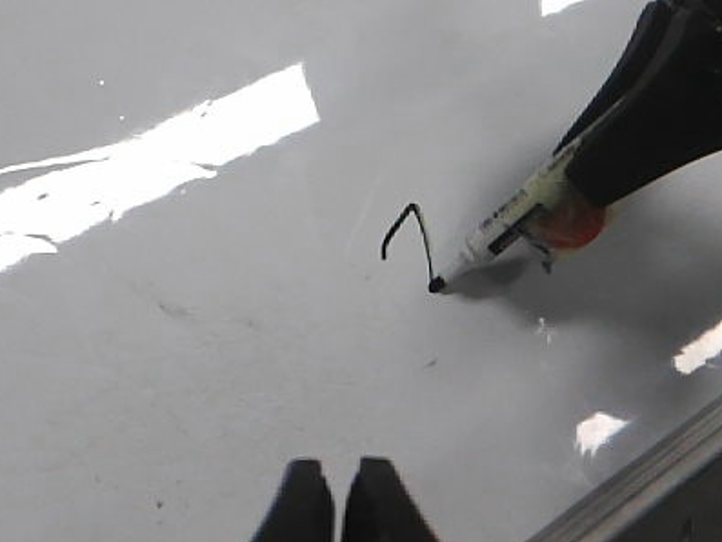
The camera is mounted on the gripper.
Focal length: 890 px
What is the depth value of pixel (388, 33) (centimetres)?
41.0
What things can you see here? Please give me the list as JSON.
["marker", "black gripper holding the marker", "angled drawn line", "glossy board surface", "bright light reflections", "edge strip of the board", "dark gripper tips at the bottom"]
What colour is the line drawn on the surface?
Black
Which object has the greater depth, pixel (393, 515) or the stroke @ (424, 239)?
stroke @ (424, 239)
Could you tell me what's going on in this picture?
A marker held by a black gripper is touching a shiny whiteboard-like surface at the end of a short angled line, with the tips of another gripper visible at the bottom.
